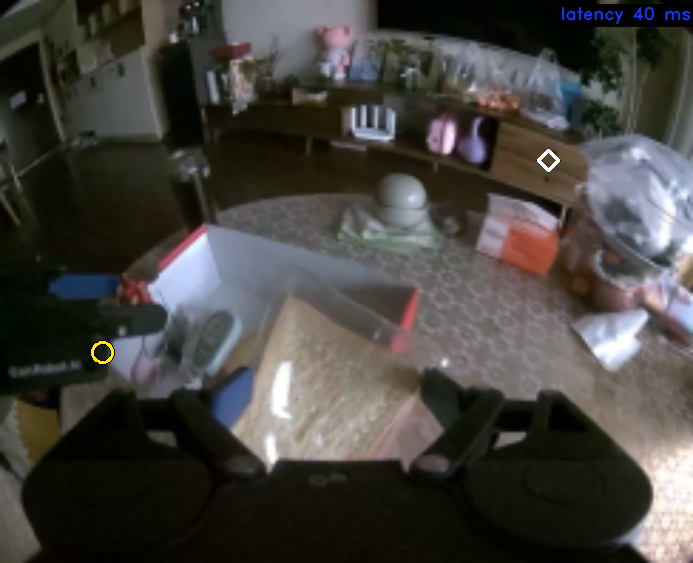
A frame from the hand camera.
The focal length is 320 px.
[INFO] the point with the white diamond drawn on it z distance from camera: 47.5 in
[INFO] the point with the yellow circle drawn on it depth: 4.4 in
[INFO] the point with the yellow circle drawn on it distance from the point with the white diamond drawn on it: 66.4 in
